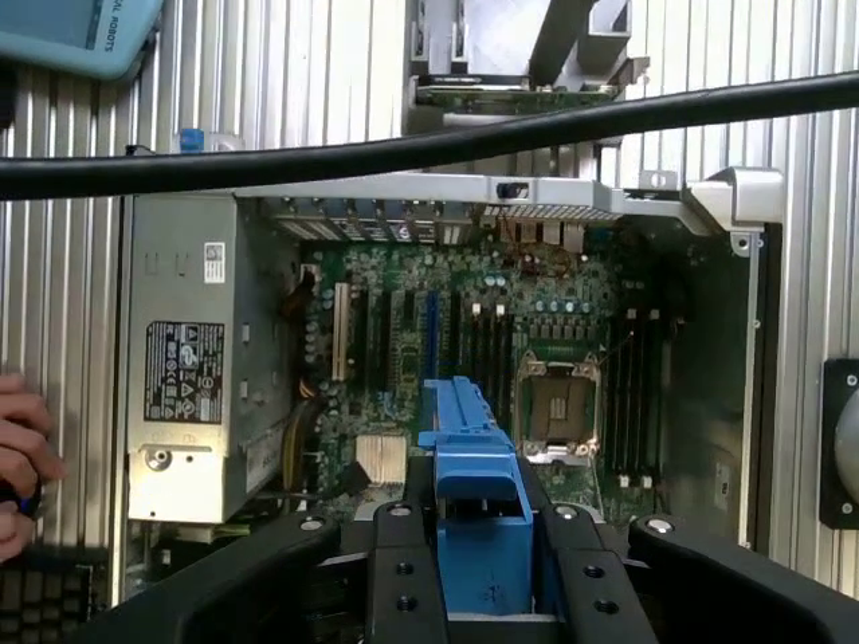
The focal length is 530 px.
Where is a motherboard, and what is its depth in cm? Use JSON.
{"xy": [534, 311], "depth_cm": 47.9}
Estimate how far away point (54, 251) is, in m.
0.51
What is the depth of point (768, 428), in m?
0.33
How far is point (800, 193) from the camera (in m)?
0.49
